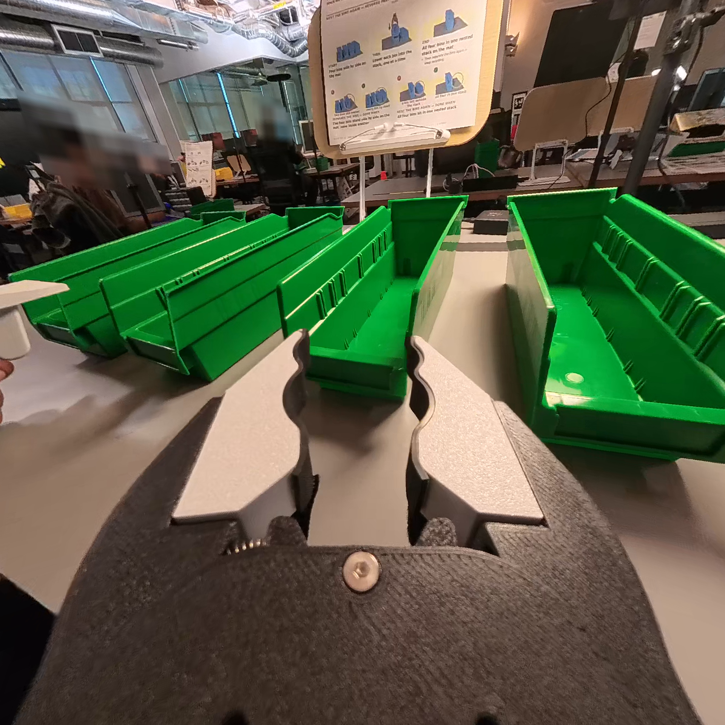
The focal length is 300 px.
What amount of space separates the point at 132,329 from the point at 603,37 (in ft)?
6.030

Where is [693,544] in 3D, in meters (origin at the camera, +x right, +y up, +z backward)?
(0.164, -0.091, -0.151)

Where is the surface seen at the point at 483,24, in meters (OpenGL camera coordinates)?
(0.183, 0.513, -0.462)

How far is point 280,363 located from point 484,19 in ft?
2.172

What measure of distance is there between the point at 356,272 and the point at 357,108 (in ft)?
1.497

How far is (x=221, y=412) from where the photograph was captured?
0.284 feet

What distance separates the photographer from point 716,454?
6.04 inches

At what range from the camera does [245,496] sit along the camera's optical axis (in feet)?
0.214

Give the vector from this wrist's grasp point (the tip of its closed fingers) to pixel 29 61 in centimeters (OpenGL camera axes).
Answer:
(-514.7, 464.3, -455.2)

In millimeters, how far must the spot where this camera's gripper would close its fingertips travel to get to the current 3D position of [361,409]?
114

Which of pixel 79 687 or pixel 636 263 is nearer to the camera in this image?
pixel 79 687

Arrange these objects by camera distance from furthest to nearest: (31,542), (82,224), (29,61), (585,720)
(29,61), (82,224), (31,542), (585,720)

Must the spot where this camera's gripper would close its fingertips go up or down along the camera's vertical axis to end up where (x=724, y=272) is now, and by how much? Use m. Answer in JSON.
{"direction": "up", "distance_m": 0.036}

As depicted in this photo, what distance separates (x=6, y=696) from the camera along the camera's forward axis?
6.14 inches

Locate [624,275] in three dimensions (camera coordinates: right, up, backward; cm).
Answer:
(23.3, 7.7, -27.0)

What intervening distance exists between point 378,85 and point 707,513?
714 millimetres

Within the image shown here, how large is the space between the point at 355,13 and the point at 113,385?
70.0cm

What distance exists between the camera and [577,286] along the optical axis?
0.370 metres

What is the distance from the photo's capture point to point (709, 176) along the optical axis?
47.02 inches

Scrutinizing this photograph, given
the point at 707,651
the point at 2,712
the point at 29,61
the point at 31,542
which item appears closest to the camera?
the point at 707,651

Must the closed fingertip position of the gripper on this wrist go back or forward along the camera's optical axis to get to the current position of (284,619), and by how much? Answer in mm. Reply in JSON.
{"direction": "back", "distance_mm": 108}

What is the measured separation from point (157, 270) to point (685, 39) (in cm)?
75.4

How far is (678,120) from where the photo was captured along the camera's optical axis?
1555mm

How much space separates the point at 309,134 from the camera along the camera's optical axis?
3.503 m

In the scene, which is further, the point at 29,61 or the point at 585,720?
the point at 29,61

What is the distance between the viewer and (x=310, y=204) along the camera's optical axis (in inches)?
163.50

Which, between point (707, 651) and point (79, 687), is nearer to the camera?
point (79, 687)
